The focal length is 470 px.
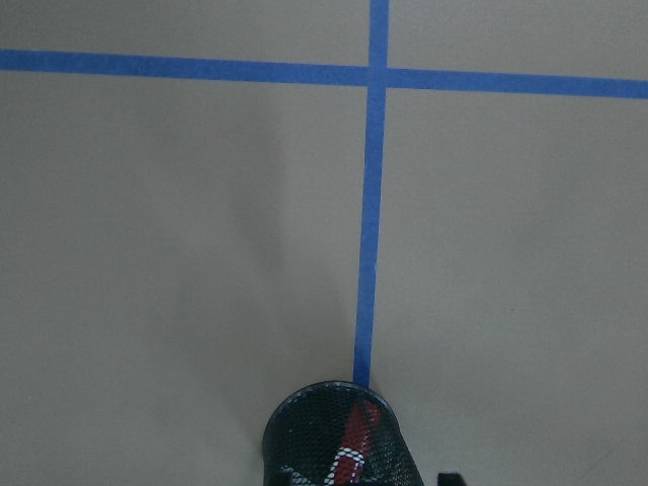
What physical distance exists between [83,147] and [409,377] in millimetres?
220

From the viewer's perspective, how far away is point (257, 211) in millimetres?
253

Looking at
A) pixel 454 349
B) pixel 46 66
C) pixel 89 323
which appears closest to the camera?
pixel 46 66

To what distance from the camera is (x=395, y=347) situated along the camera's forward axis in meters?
0.274

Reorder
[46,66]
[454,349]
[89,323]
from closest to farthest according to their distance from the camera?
[46,66] → [89,323] → [454,349]

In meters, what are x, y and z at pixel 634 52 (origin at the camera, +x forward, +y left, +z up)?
(0.257, -0.172, 0.105)

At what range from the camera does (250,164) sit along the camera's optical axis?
0.814ft

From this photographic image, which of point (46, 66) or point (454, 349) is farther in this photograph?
point (454, 349)

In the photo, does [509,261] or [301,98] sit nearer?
[301,98]

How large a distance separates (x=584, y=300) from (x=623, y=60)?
0.138m

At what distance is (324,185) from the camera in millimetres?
254

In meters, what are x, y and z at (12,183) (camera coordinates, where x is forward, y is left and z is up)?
(0.238, 0.159, 0.030)

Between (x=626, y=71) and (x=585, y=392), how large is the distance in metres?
0.192

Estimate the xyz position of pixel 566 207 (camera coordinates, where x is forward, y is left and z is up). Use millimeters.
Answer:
(269, -140, 20)

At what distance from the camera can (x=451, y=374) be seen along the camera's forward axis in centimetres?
28.1

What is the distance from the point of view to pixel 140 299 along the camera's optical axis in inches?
10.04

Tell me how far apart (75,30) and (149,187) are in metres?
0.083

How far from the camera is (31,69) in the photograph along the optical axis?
0.230 m

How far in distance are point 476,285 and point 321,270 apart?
0.300 ft

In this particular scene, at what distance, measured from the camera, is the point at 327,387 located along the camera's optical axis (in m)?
0.268

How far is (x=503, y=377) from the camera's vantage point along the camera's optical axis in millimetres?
285

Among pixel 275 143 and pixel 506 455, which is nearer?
pixel 275 143

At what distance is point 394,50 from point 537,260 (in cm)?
14.5
